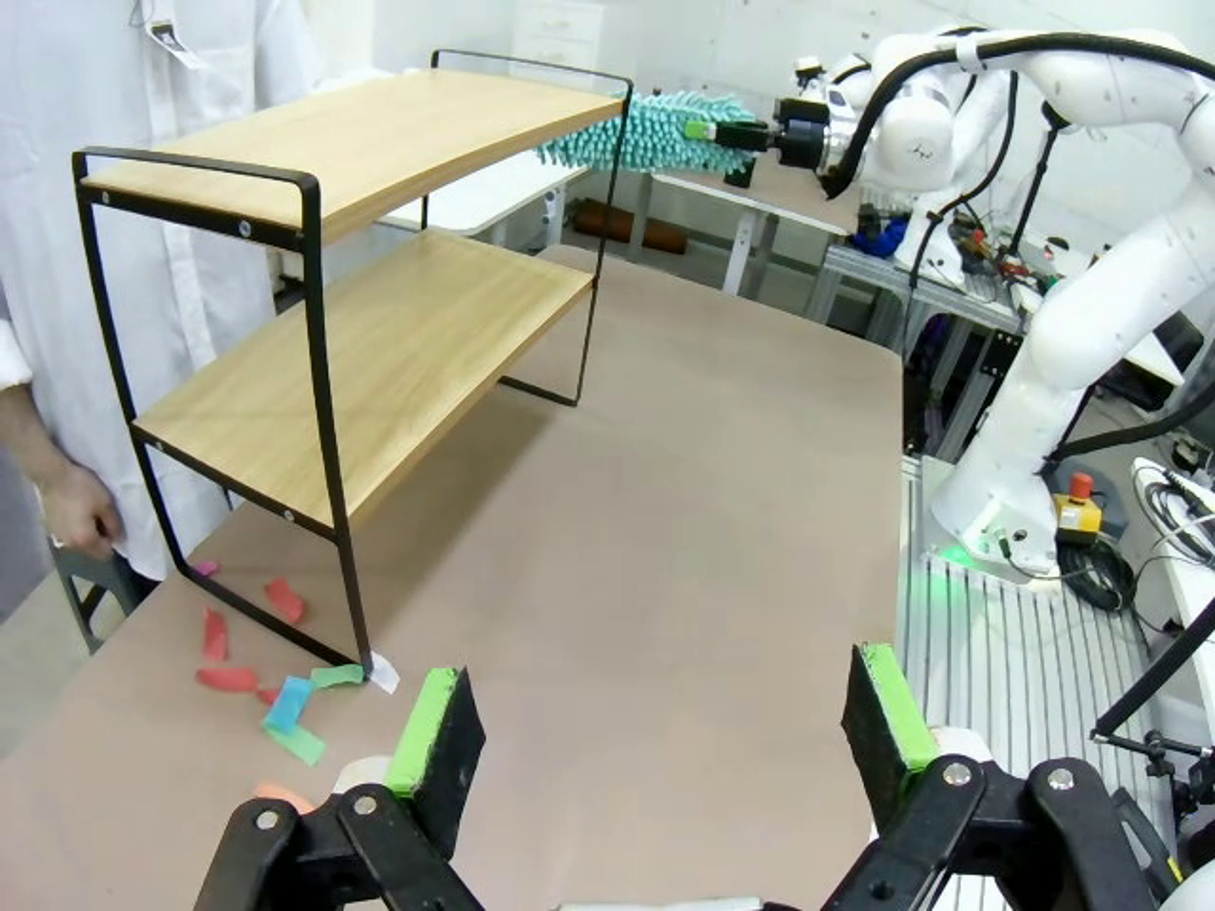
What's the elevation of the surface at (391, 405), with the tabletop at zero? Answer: Its height is 16 cm.
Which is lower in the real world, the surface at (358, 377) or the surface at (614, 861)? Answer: It's the surface at (614, 861).
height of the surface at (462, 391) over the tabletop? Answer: Its height is 16 cm.
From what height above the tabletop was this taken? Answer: The camera is at 46 cm.
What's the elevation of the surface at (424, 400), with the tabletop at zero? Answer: It's 16 cm up.
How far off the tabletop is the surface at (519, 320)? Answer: Its height is 16 cm.
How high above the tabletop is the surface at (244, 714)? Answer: It's 0 cm up.
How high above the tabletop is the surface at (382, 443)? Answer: It's 16 cm up.
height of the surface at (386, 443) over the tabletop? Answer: Its height is 16 cm.
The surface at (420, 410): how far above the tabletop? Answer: It's 16 cm up.
